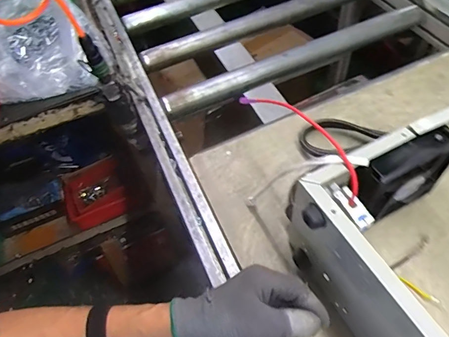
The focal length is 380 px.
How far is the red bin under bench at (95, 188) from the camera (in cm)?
95.5
